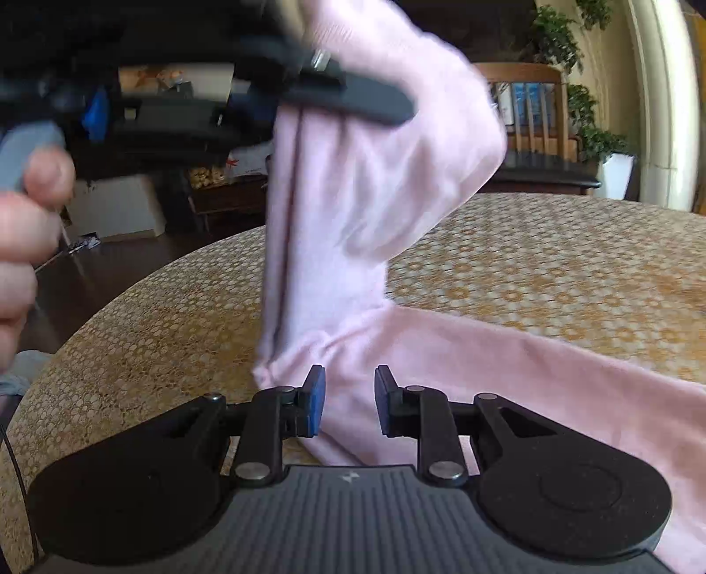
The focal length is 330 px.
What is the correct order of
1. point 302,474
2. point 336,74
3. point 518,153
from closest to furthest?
1. point 302,474
2. point 336,74
3. point 518,153

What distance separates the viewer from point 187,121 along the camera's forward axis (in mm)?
99

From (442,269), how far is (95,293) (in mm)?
2563

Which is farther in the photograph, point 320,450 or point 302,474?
point 320,450

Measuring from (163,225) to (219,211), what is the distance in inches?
39.06

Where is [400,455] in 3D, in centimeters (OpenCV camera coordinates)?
(2.3, 7.1, 13.4)

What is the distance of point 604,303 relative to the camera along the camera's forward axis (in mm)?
215

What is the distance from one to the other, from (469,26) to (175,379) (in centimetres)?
466.3

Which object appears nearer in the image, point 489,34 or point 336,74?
point 336,74

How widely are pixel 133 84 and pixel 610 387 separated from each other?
133.98 inches

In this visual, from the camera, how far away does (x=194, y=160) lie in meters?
0.12

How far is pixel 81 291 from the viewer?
2.07 metres

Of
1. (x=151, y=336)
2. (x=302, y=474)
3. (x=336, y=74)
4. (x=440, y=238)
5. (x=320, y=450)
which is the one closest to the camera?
(x=302, y=474)

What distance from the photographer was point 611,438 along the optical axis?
0.399 ft

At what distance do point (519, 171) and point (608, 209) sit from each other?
16.53 inches

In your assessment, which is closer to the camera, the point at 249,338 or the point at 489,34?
the point at 249,338

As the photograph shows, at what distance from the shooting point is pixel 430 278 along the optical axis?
30.0 centimetres

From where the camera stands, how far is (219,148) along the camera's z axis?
113mm

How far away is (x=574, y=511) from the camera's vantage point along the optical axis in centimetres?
3.8

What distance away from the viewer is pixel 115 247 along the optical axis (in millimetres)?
2937

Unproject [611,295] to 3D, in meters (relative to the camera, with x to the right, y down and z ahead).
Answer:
(0.228, 0.000, 0.222)

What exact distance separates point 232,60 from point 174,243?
268.9cm

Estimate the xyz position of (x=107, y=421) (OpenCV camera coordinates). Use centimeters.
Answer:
(-20.0, 10.4, 20.4)
